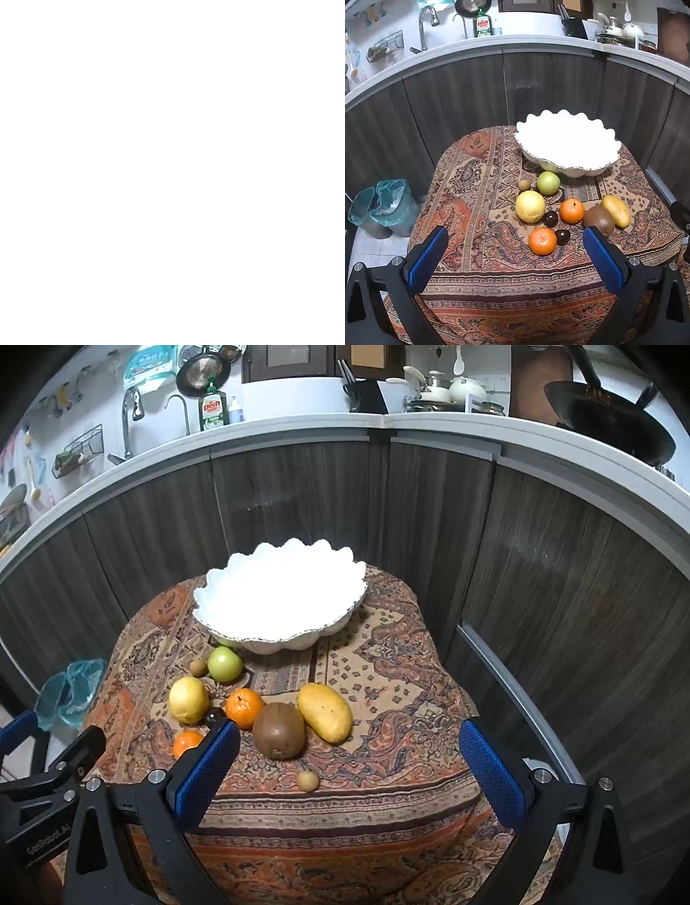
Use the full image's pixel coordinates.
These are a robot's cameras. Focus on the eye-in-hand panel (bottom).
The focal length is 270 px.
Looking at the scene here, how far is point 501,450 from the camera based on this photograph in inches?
10.43

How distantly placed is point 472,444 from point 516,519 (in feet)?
0.488

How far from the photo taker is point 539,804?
0.160ft

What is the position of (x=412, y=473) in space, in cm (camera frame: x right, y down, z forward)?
(14.1, -37.1, 49.2)

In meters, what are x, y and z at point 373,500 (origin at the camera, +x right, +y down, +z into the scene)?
(0.070, -0.393, 0.664)

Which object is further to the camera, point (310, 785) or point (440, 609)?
point (440, 609)

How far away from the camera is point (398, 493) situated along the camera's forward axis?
58.3 cm

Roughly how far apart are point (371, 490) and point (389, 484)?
0.183 ft

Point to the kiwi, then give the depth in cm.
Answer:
[279,731], 24.0 cm

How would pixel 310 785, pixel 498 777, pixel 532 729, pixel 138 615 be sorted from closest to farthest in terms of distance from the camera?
pixel 498 777
pixel 310 785
pixel 532 729
pixel 138 615

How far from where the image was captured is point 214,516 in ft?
1.811

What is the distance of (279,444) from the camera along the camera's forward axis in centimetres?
48.4

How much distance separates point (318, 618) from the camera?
16.72 inches

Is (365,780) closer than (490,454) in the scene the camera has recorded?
Yes

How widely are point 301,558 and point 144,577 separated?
19.37 inches

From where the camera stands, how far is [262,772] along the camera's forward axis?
24.9 centimetres

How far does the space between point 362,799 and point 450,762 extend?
0.337 ft

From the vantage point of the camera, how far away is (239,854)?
17.8cm
